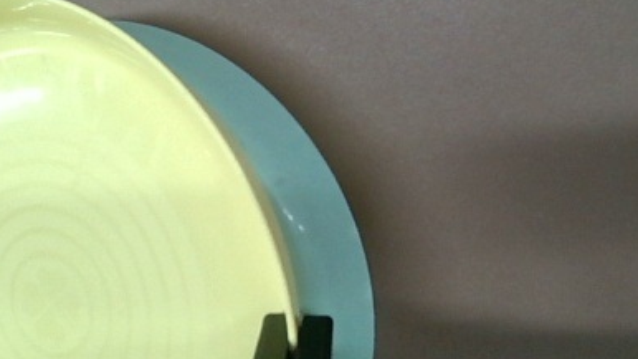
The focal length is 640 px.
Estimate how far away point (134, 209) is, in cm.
19.3
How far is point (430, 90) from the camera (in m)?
0.179
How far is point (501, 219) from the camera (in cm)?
17.7
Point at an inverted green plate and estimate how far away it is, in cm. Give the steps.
Position in the image: (308, 202)
Edge pixels: (186, 36), (374, 334)
Size in pixels = sqrt((374 - 186)^2 + (334 - 36)^2) = 352 px
Physical size ≈ 10.6 cm
Distance from the camera = focal length * physical size / size in pixels = 640 * 10.6 / 352 = 19.3 cm
